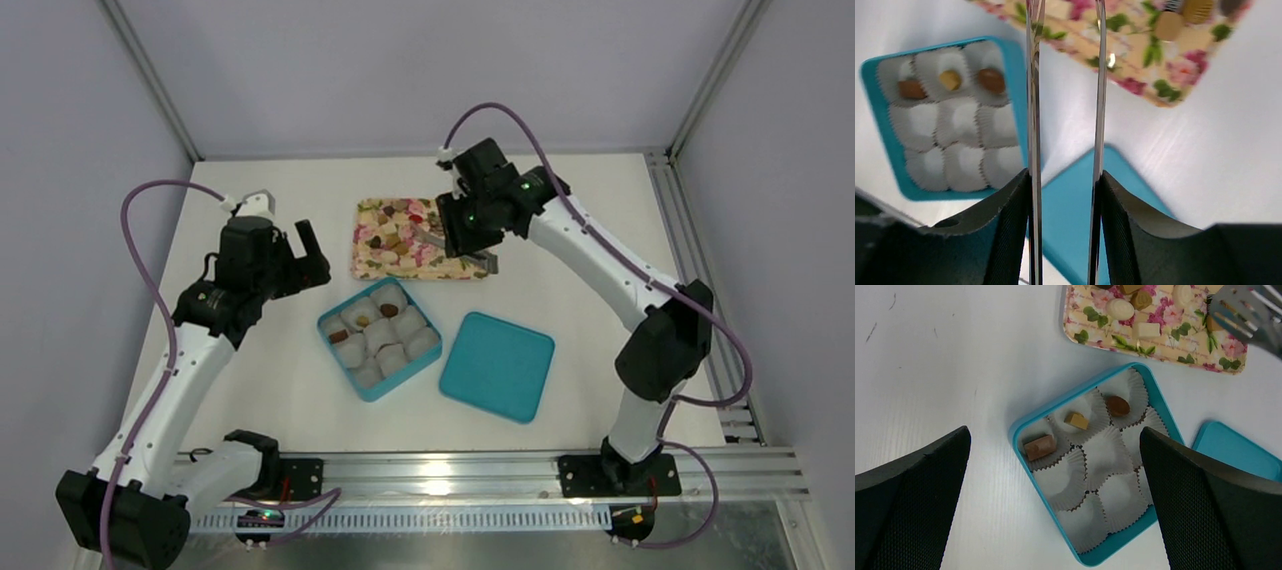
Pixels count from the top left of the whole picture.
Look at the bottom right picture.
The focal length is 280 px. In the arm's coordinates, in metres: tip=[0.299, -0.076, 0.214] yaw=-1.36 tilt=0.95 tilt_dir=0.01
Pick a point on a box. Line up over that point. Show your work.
Box: pixel (1081, 558)
Going straight down, the gripper lands at: (1016, 425)
Gap right in the picture ~ 0.076 m
Gap up in the picture ~ -0.155 m
Picture right, in the arm's axes = (cos(yaw), sin(yaw)) = (cos(-1.36), sin(-1.36)) = (0.209, -0.978)
Picture up, in the arm's axes = (-sin(yaw), cos(yaw)) = (0.978, 0.209)
Move = gap right * picture right + gap up * picture up = 0.076 * (0.209, -0.978) + (-0.155) * (0.978, 0.209) = (-0.136, -0.107) m
New position = tip + move = (0.299, -0.076) + (-0.136, -0.107) = (0.163, -0.183) m
Length of the move = sqrt((-0.136)**2 + (-0.107)**2) = 0.173 m
Lined up to begin with (within 0.02 m)? 0.173 >= 0.02, so no
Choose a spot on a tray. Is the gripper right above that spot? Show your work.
Tray: pixel (1078, 336)
Going straight down, the gripper lands at: (1016, 425)
Gap right in the picture ~ 0.083 m
Gap up in the picture ~ 0.112 m
Picture right, in the arm's axes = (cos(yaw), sin(yaw)) = (cos(-1.36), sin(-1.36)) = (0.209, -0.978)
Picture up, in the arm's axes = (-sin(yaw), cos(yaw)) = (0.978, 0.209)
Move = gap right * picture right + gap up * picture up = 0.083 * (0.209, -0.978) + 0.112 * (0.978, 0.209) = (0.127, -0.058) m
New position = tip + move = (0.299, -0.076) + (0.127, -0.058) = (0.426, -0.134) m
Length of the move = sqrt(0.127**2 + (-0.058)**2) = 0.140 m
Lined up (within 0.02 m)? 0.140 >= 0.02, so no
